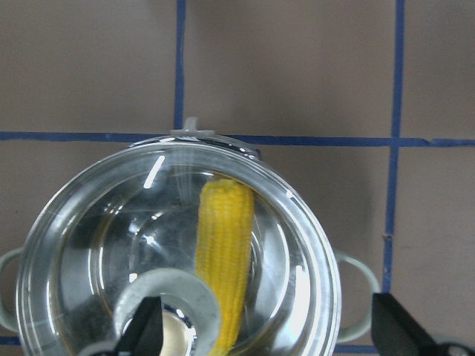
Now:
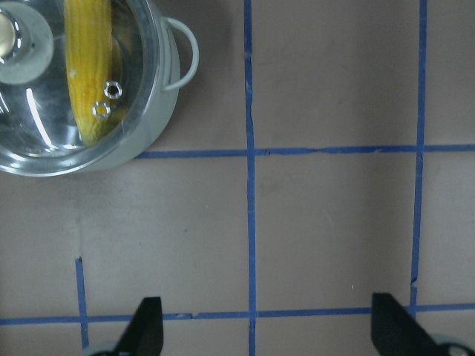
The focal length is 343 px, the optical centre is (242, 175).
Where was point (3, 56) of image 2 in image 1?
out of view
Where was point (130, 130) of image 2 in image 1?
out of view
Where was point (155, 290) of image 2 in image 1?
out of view
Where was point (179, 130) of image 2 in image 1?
hidden
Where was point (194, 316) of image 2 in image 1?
out of view
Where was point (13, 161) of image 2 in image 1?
out of view
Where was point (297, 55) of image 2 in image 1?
[449, 239]
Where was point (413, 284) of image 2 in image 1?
out of view
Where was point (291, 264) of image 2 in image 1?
out of view
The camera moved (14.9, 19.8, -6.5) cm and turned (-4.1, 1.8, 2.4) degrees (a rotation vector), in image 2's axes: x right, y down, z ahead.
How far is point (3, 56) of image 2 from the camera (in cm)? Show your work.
Match in image 1: out of view, so can't triangulate
Depth ~ 27.1 cm
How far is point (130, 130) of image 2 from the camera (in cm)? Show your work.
Match in image 1: out of view, so can't triangulate
Depth ~ 33.7 cm
